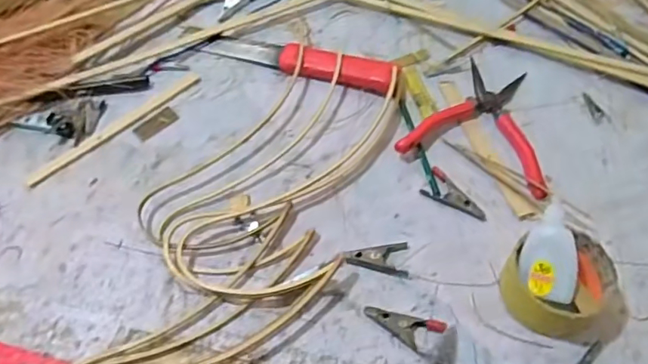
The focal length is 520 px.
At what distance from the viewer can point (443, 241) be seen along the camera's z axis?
0.488m

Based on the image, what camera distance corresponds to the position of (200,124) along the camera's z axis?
566mm

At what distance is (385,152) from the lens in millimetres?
540

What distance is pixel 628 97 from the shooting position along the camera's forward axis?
57.8 cm

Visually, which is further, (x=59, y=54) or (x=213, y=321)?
(x=59, y=54)

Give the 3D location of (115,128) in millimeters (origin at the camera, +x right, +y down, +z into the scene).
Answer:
(-227, -58, 561)

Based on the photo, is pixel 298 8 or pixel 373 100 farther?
pixel 298 8

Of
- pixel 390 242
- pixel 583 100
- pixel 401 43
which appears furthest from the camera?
pixel 401 43

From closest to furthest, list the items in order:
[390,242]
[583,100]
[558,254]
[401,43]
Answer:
[558,254] < [390,242] < [583,100] < [401,43]

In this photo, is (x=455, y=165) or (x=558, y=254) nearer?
(x=558, y=254)

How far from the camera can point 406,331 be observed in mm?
424

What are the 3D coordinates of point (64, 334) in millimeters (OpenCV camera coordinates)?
(-221, 130, 440)

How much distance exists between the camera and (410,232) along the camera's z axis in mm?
494

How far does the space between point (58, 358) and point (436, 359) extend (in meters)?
0.311

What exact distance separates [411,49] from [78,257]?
43.4cm

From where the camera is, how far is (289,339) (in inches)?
17.11

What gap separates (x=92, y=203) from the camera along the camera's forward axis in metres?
0.510

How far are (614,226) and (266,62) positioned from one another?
1.336 ft

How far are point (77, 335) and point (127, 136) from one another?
21.4 centimetres

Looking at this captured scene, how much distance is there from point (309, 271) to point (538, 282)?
0.190 m

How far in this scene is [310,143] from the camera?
1.806 ft

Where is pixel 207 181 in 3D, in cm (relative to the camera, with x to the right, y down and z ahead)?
(-11.8, 0.0, 52.3)

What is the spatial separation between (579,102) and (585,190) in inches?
4.64
